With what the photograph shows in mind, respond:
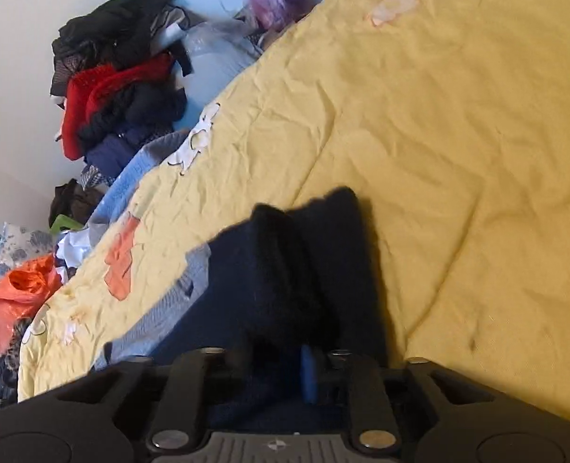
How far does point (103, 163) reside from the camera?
140.4 centimetres

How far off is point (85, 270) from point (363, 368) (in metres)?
0.622

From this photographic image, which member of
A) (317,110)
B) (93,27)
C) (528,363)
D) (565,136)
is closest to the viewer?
(528,363)

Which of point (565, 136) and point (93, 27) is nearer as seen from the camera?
point (565, 136)

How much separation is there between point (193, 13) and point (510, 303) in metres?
2.119

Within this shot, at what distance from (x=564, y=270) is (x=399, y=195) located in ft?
0.297

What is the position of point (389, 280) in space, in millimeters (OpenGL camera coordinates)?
(46, -21, -150)

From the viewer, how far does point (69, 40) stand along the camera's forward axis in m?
1.294

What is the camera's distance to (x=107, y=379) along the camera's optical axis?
0.074 metres

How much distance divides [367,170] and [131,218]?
1.294 ft

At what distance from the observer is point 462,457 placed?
47mm

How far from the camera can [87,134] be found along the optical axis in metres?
1.374

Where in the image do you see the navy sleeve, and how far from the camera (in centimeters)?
[298,262], 16.1 centimeters

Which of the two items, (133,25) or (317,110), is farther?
(133,25)

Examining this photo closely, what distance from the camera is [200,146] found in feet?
1.393

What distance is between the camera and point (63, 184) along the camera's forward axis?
2358 mm

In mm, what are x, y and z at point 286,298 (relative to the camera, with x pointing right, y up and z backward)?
(0, -26, -134)

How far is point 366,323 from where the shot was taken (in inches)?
5.56
